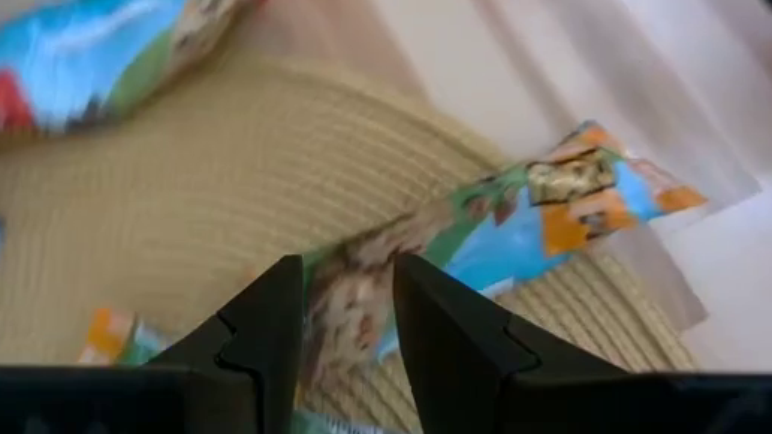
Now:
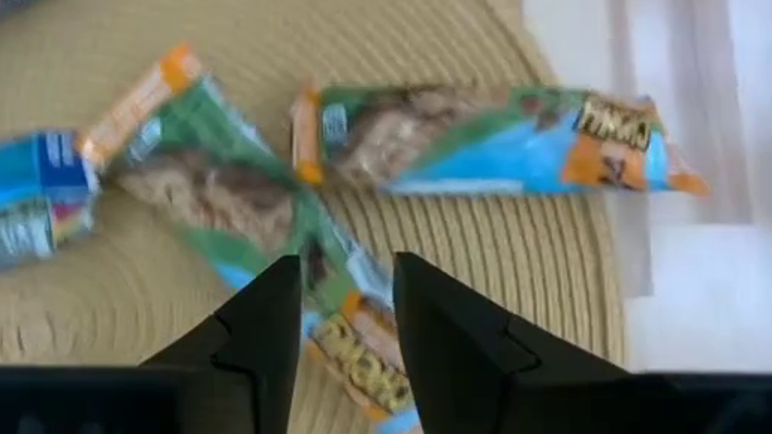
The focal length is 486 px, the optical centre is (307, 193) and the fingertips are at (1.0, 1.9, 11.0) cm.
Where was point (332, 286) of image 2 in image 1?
out of view
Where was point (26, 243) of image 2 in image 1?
out of view
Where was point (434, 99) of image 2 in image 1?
[378, 244]
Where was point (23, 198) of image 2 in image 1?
out of view
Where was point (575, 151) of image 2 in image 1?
[546, 225]
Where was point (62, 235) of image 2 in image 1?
out of view
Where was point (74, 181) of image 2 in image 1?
out of view
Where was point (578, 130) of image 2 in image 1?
[537, 205]
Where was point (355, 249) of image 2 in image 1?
out of view
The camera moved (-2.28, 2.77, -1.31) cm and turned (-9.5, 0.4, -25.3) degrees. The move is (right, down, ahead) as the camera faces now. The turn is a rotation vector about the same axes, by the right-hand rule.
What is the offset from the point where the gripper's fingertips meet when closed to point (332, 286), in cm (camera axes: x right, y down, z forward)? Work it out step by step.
Match in image 1: out of view, so can't triangulate
Depth ≈ 14.8 cm
Right of the camera = (x - centre x) * depth / focal length = (332 - 307) * 14.8 / 486 = 0.8 cm
Down from the camera = (y - centre y) * depth / focal length = (286 - 193) * 14.8 / 486 = 2.8 cm
From the fingertips = (right, down, depth) - fingertips = (0.8, 2.8, 14.8) - (1.0, 1.9, 11.0) = (-0.2, 0.9, 3.8) cm
Between the fingers? no
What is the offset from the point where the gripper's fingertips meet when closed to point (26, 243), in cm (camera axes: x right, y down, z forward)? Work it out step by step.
Match in image 1: out of view, so can't triangulate
Depth ≈ 13.4 cm
Right of the camera = (x - centre x) * depth / focal length = (26 - 307) * 13.4 / 486 = -7.7 cm
Down from the camera = (y - centre y) * depth / focal length = (243 - 193) * 13.4 / 486 = 1.4 cm
From the fingertips = (right, down, depth) - fingertips = (-7.7, 1.4, 13.4) - (1.0, 1.9, 11.0) = (-8.7, -0.5, 2.4) cm
Between the fingers? no
